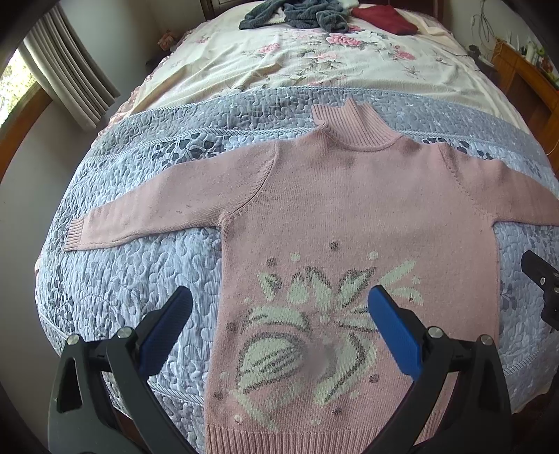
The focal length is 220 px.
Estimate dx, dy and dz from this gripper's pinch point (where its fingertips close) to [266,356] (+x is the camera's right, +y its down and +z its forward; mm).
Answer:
(-17, 118, 96)

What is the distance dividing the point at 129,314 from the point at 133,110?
2.140 feet

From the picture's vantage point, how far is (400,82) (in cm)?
42.5

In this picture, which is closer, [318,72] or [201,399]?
[201,399]

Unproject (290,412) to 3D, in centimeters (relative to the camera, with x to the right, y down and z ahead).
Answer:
(1.2, 22.9, 19.5)

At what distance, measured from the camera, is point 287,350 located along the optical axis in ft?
0.74

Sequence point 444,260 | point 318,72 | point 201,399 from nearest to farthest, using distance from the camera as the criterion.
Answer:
point 201,399
point 444,260
point 318,72

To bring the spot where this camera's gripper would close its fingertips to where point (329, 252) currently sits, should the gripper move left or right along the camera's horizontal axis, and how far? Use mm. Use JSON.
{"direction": "right", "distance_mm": 66}

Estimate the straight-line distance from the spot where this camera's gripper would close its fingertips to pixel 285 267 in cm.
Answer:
15.1

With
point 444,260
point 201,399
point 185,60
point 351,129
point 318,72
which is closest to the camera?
point 201,399

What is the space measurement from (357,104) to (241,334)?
50.6cm

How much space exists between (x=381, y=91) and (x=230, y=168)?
0.44 m

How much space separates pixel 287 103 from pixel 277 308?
0.44 m

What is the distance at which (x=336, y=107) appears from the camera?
447mm

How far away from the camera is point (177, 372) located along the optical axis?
0.23 metres

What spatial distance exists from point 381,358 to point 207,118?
553 mm

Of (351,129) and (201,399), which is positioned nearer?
(201,399)

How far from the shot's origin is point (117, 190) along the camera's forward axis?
1.313 ft

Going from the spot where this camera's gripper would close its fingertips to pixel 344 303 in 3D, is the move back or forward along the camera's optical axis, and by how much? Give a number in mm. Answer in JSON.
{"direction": "forward", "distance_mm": 121}

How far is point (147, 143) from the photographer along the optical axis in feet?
1.43

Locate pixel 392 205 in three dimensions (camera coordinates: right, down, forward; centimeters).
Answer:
(17.8, -3.8, 30.9)

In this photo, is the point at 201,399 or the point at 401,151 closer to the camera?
the point at 201,399

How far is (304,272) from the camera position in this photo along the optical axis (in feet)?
0.90

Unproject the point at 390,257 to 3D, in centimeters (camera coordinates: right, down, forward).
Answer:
(15.2, 3.9, 26.8)

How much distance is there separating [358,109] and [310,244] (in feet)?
1.11

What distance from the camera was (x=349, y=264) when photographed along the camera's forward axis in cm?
27.3

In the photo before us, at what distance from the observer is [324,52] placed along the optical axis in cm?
56.0
